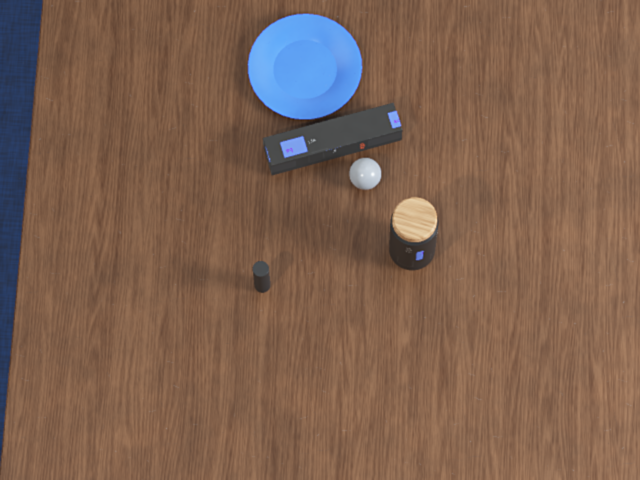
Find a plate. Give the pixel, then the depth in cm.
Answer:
(304, 66), 323.0 cm

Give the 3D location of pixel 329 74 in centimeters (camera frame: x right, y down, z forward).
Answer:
(1.3, -22.8, 322.6)

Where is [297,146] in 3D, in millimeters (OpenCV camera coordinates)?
(-30, -126, 3154)

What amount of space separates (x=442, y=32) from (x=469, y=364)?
479 mm

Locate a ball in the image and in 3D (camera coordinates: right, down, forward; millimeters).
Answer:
[365, 173], at (61, -89, 3139)

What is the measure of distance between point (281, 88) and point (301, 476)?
0.545m

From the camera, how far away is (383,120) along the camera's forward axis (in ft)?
10.383

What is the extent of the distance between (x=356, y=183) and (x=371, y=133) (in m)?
0.071

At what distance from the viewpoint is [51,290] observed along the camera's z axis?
3135 mm

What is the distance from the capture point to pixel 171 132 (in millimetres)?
3206

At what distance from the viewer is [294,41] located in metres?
3.242

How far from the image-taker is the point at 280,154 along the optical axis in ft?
10.336

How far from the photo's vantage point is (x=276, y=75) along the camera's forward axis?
322.7 cm

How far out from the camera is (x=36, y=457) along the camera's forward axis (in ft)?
10.046

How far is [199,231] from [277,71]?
254 millimetres

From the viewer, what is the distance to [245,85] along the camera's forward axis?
3.227 meters
